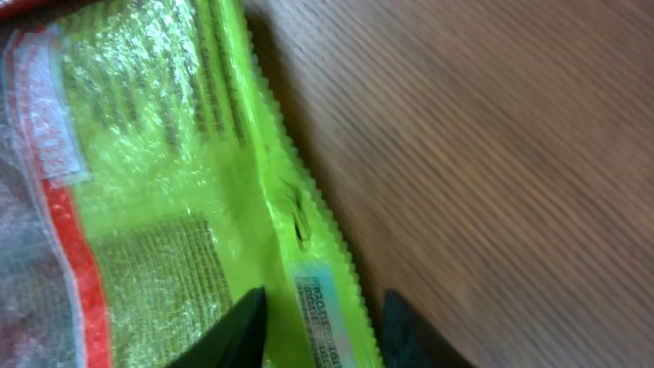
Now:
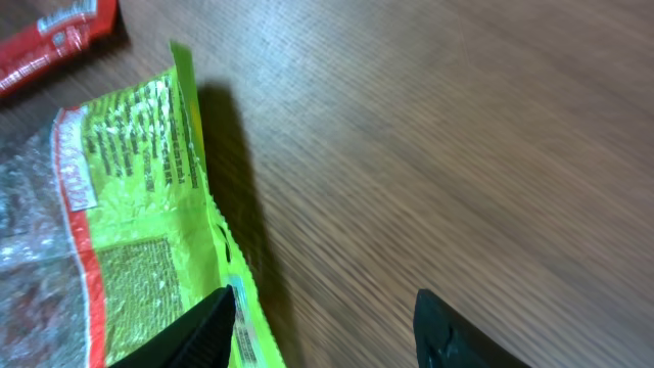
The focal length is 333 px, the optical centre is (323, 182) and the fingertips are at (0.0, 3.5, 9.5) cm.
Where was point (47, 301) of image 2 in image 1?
[13, 325]
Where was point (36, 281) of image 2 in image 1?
[3, 296]
